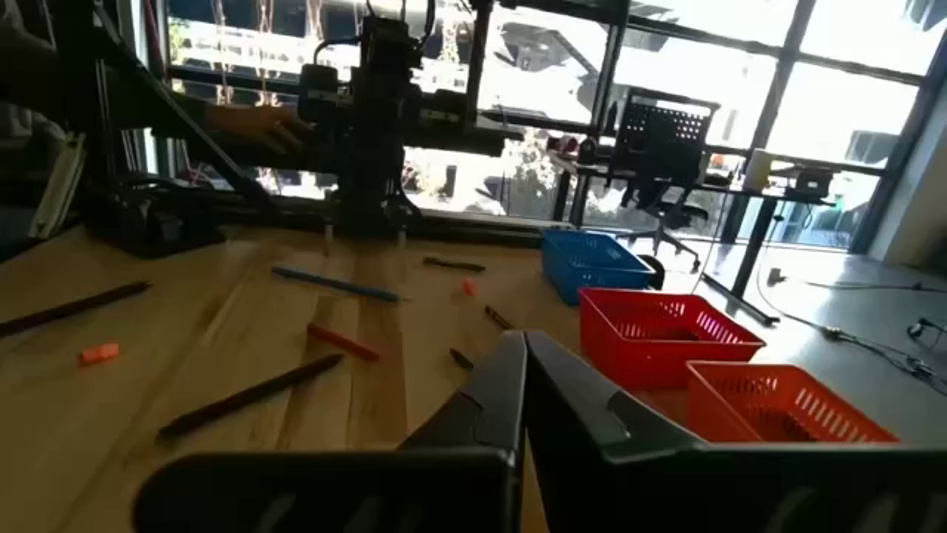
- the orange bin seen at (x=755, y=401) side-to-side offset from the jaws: 0.220 m to the right
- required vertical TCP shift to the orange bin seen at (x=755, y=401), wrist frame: 0.194 m down
